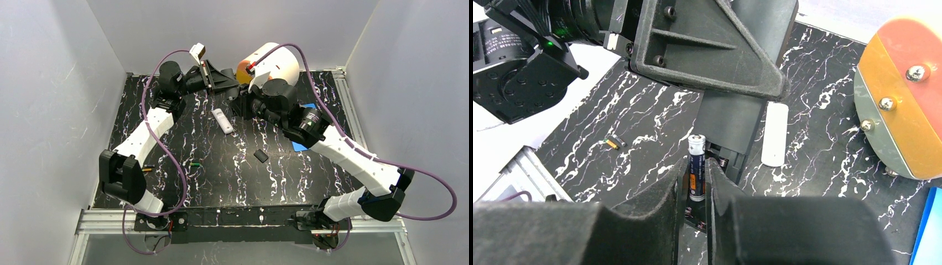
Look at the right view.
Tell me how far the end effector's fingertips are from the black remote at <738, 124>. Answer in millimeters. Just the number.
37
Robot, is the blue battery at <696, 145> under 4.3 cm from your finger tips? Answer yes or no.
Yes.
